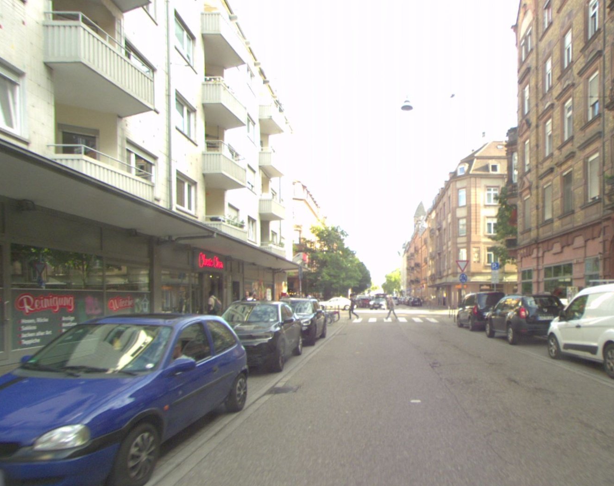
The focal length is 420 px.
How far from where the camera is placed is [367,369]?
9402mm

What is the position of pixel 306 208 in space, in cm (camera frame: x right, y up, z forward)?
(55, 498, 6593)

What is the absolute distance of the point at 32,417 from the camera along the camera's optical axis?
3627 millimetres

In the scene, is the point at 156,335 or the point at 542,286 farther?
the point at 542,286

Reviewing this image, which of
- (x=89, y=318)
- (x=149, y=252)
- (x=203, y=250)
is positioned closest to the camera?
(x=89, y=318)

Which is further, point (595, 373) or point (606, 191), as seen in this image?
point (606, 191)

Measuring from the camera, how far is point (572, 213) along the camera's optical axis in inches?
725

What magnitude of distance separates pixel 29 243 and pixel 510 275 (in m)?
45.7

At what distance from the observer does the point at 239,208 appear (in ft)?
73.5

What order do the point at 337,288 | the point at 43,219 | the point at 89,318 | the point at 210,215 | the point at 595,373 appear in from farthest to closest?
the point at 337,288 → the point at 210,215 → the point at 89,318 → the point at 43,219 → the point at 595,373

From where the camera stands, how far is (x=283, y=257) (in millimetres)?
27189

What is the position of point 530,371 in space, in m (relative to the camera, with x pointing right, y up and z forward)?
(4.94, -2.79, 8.35)

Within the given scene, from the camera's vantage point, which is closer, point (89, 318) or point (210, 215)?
point (89, 318)

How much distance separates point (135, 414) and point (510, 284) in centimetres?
4837

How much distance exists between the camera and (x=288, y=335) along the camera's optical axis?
32.0ft

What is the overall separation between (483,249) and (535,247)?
83.6 feet

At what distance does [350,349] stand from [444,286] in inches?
1802

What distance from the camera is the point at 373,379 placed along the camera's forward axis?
8.33 meters

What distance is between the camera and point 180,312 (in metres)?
20.3

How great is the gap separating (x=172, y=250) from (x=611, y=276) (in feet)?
53.7

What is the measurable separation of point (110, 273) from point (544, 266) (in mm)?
19843

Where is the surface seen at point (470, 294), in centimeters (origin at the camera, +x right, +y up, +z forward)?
(1905, -579, 4600)

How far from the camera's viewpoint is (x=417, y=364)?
963 cm
